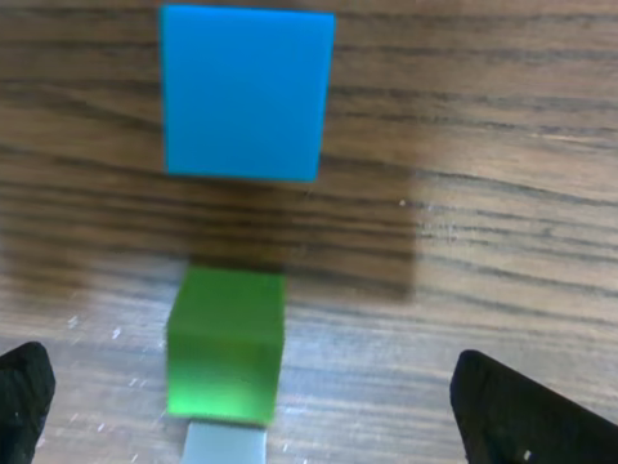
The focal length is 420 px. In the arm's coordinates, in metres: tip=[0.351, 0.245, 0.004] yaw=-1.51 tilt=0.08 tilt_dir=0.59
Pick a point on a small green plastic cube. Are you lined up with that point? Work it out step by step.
Small green plastic cube: pixel (227, 340)
Where the gripper would land: (250, 365)
Error right in the image ≈ -0.005 m
Error up in the image ≈ 0.011 m
Image right, in the arm's axes = (cos(yaw), sin(yaw)) = (cos(-1.51), sin(-1.51)) = (0.061, -0.998)
Image up, in the arm's axes = (-sin(yaw), cos(yaw)) = (0.998, 0.061)
Move = error right · image right + error up · image up = -0.005 · (0.061, -0.998) + 0.011 · (0.998, 0.061) = (0.011, 0.006) m
Goal = tip + move = (0.351, 0.245) + (0.011, 0.006) = (0.362, 0.251) m
Distance to move = √(0.011² + 0.006²) = 0.013 m
Lined up (within 0.02 m)? 0.013 < 0.02, so yes
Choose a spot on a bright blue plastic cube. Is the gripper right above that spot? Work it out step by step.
Bright blue plastic cube: pixel (247, 93)
Where the gripper would land: (250, 365)
Error right in the image ≈ -0.001 m
Error up in the image ≈ 0.062 m
Image right, in the arm's axes = (cos(yaw), sin(yaw)) = (cos(-1.51), sin(-1.51)) = (0.061, -0.998)
Image up, in the arm's axes = (-sin(yaw), cos(yaw)) = (0.998, 0.061)
Move = error right · image right + error up · image up = -0.001 · (0.061, -0.998) + 0.062 · (0.998, 0.061) = (0.062, 0.005) m
Goal = tip + move = (0.351, 0.245) + (0.062, 0.005) = (0.413, 0.250) m
Distance to move = √(0.062² + 0.005²) = 0.062 m
Lined up (within 0.02 m)? 0.062 ≥ 0.02, so no
